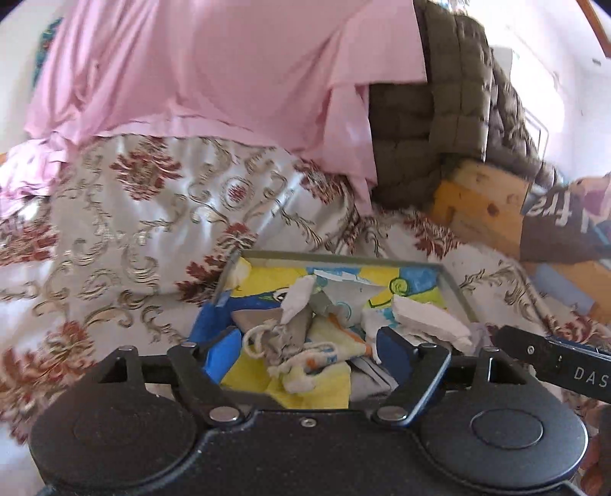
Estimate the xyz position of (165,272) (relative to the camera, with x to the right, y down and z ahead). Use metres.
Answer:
(-0.211, 0.013, 0.381)

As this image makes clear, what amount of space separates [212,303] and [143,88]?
738 millimetres

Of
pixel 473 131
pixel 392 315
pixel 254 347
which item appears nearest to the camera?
pixel 254 347

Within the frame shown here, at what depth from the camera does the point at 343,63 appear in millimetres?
607

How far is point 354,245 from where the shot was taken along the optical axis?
1.861 ft

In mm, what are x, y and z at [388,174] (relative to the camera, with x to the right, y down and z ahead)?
(195, -218, 657)

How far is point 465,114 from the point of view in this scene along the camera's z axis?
0.488 meters

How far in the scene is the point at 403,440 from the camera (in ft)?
0.165

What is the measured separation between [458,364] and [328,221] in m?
0.479

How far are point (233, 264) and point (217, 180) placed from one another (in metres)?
0.191

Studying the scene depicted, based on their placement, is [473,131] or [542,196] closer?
[542,196]

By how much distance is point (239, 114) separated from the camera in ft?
2.490

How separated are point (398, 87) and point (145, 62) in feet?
2.425

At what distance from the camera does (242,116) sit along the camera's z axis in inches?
30.05

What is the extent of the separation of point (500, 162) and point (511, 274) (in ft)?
1.200

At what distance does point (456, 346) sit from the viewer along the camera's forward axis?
27.1 cm

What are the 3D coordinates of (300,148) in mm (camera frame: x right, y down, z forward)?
(-25, -347, 812)

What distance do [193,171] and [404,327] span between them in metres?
0.469

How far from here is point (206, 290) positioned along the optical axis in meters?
0.404

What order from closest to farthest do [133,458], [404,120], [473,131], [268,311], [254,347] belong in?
[133,458], [254,347], [268,311], [473,131], [404,120]

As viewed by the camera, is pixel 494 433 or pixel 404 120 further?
pixel 404 120

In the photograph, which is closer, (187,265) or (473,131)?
(187,265)

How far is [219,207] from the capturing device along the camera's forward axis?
478 mm
